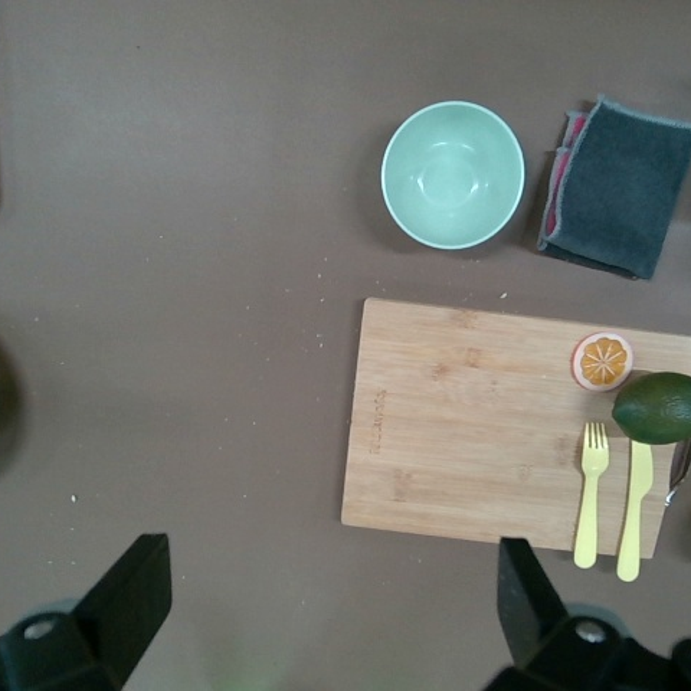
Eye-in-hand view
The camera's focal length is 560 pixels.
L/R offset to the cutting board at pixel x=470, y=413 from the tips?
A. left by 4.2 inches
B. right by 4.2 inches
B
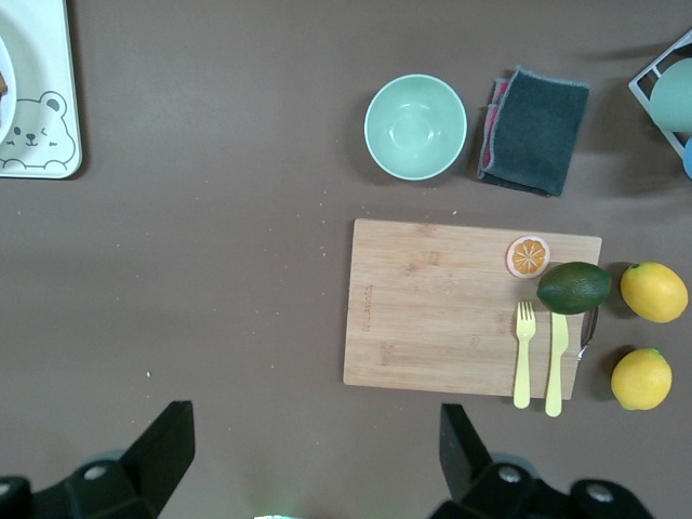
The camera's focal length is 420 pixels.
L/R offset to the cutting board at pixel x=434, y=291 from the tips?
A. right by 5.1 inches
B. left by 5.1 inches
A
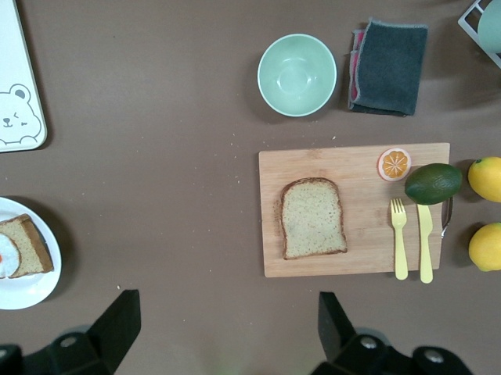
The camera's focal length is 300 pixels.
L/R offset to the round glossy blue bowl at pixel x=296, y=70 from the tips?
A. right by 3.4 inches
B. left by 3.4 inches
A
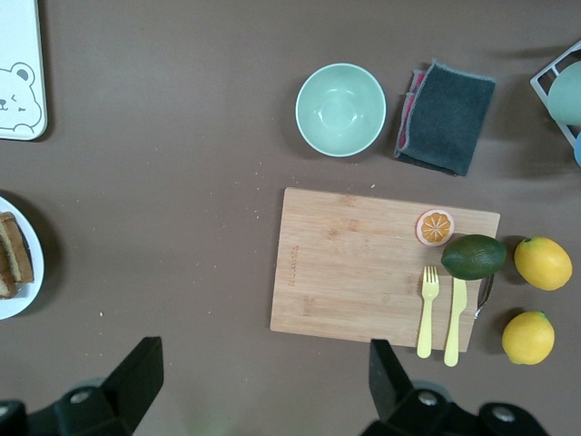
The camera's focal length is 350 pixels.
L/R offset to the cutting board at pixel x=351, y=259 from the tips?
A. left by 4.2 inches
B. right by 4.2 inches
B
